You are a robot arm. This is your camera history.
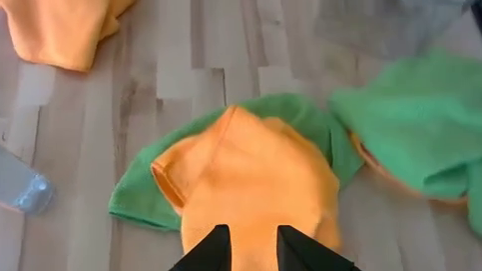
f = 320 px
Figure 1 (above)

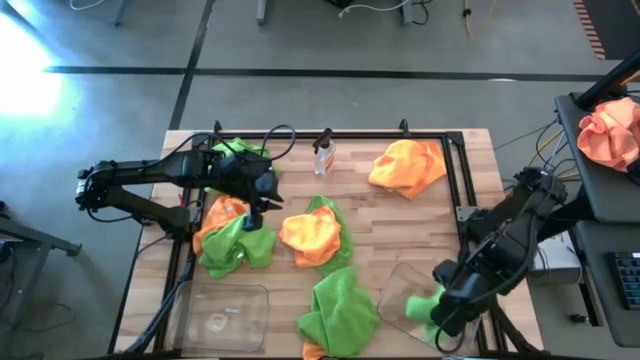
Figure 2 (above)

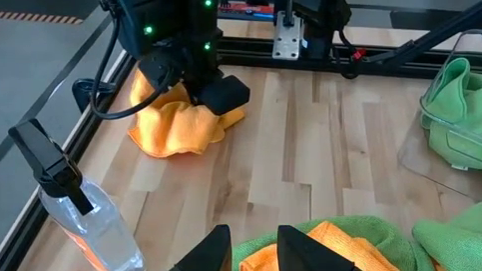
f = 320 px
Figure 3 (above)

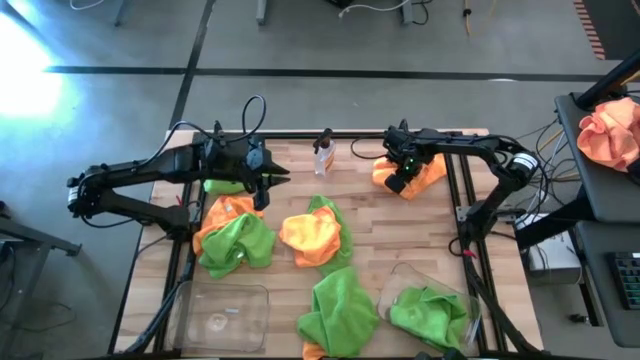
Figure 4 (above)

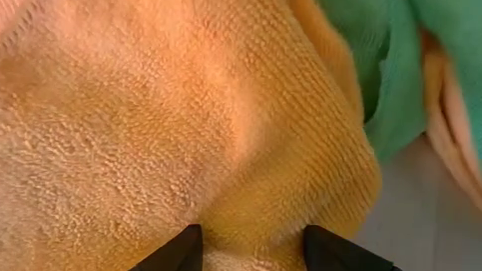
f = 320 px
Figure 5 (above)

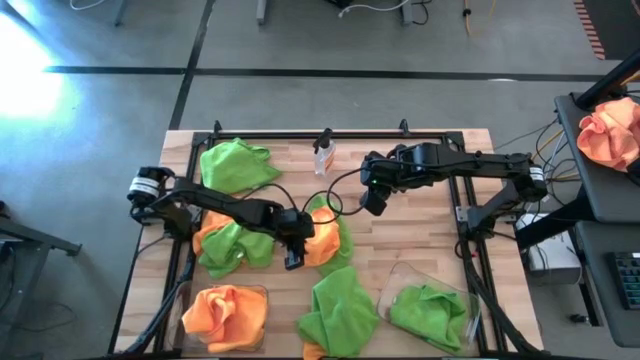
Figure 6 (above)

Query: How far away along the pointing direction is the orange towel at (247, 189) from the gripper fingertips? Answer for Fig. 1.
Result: 0.191 m
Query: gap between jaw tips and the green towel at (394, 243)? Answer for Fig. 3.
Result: 0.318 m
